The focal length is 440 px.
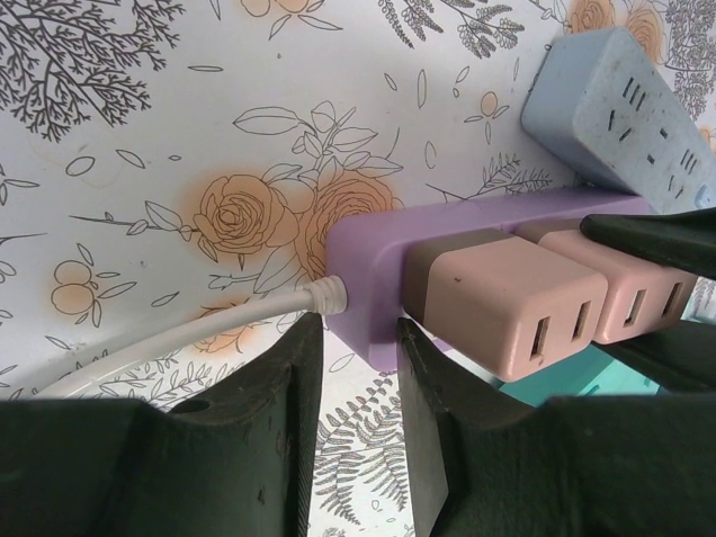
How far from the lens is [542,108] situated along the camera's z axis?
0.18m

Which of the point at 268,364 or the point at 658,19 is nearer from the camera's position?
the point at 268,364

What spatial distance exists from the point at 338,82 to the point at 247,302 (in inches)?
3.12

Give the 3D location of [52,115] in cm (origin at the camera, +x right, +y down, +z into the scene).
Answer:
(-7.5, -3.8, 10.7)

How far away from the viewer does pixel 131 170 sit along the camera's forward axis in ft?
0.39

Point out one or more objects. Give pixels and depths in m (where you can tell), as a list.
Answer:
- white cord (223, 324)
- blue-grey strip (628, 110): 0.182 m

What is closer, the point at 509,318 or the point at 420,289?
the point at 509,318

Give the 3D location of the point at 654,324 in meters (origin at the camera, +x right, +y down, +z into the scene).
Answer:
(0.095, 0.018, 0.140)

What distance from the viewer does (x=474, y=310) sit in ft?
0.38

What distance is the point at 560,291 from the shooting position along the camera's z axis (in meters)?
0.11

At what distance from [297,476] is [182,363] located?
7.1 cm

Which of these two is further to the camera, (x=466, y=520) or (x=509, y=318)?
(x=509, y=318)

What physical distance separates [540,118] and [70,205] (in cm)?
17.2

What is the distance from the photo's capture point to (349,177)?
0.16 m

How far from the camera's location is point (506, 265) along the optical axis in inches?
4.87

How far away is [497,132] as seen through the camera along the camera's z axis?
0.18 meters

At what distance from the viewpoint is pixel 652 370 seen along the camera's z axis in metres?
0.14

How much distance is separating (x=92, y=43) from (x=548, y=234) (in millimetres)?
144
